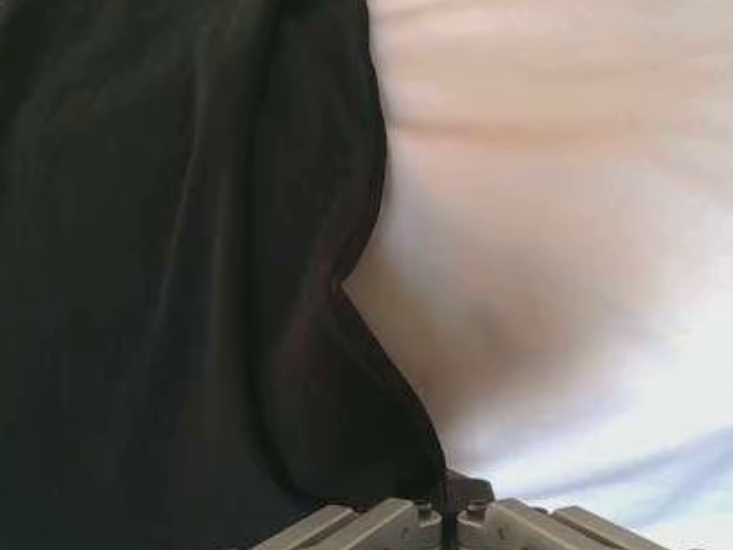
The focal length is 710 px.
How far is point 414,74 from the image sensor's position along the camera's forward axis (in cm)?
26.8

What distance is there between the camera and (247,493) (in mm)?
233

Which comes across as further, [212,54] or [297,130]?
[212,54]

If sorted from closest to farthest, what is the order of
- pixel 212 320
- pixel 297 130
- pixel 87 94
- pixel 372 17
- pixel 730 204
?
pixel 730 204
pixel 212 320
pixel 297 130
pixel 372 17
pixel 87 94

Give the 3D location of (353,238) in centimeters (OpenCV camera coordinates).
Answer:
(-0.4, -1.2, 23.5)

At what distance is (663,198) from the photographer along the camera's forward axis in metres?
0.218

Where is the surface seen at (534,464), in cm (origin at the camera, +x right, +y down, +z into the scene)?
(5.9, 6.7, 24.0)

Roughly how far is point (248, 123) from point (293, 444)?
12.3 centimetres

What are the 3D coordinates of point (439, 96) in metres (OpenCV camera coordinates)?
(0.027, -0.064, 0.258)

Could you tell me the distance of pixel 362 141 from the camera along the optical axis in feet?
0.831

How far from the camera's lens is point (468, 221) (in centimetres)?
23.3

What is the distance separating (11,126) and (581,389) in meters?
0.274

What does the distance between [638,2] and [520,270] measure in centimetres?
11.2

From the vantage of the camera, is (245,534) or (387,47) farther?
(387,47)

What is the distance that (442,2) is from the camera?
291 mm

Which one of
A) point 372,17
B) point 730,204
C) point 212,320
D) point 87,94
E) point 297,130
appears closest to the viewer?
point 730,204

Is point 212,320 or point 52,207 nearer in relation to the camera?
point 212,320

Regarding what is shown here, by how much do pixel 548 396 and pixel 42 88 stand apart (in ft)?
0.929

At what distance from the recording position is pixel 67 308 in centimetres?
26.0

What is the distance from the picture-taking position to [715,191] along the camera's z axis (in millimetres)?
215

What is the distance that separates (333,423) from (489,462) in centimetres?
5.8

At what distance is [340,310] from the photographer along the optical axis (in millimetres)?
227

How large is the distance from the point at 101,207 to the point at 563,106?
0.175 m
